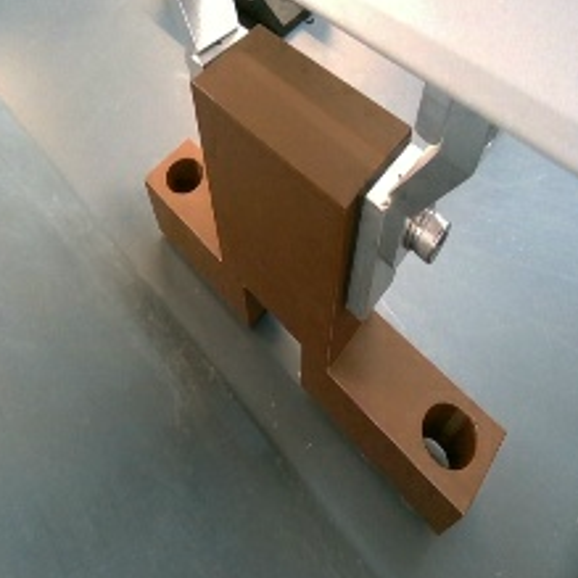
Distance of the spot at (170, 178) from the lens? 22 cm
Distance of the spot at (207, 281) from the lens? 22 cm
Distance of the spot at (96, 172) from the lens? 25 cm
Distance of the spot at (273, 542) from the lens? 14 cm
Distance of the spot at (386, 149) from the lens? 11 cm
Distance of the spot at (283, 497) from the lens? 16 cm
